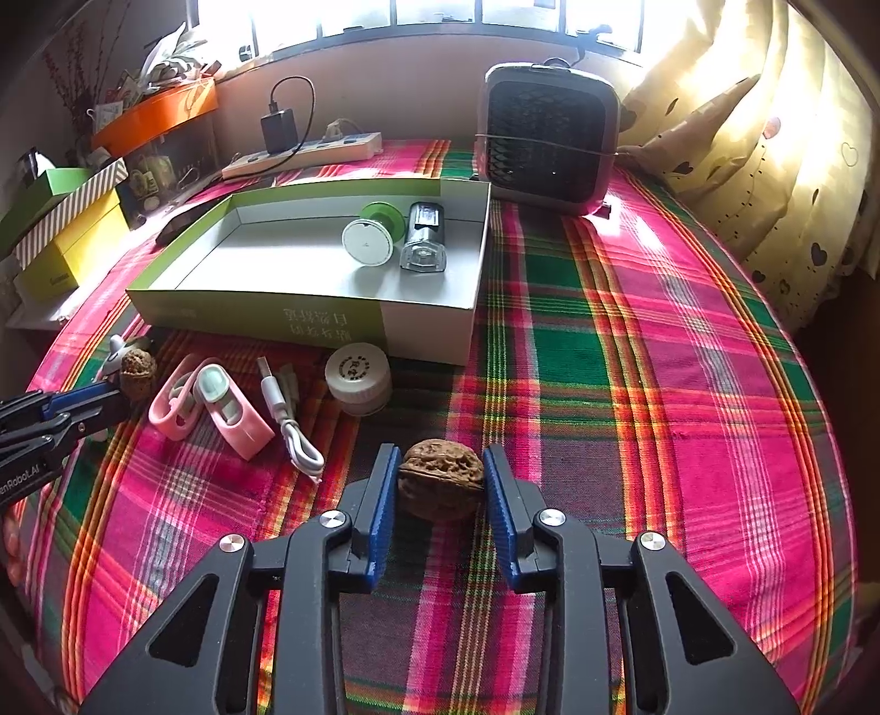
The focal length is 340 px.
Cropping slivers off the image's lower edge, which object is lost sooner, the white jar or the power strip? the white jar
If the photo were rotated 180 degrees, would the fan heater be to the right or left of the power strip? left
In a top-to-bottom list of what's in the photo, would the power strip be placed ahead of the white jar? yes
Scanning this image left to right, as in English, would you reach the power strip before or after the centre? before
Seen from the camera, does reaching the fan heater from its left put the hand between the white jar and the fan heater? yes
